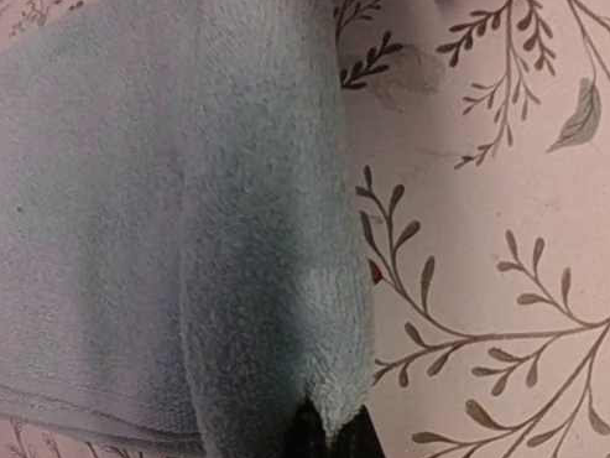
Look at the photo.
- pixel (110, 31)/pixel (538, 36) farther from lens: pixel (110, 31)
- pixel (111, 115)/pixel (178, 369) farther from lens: pixel (111, 115)
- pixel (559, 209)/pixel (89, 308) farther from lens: pixel (89, 308)
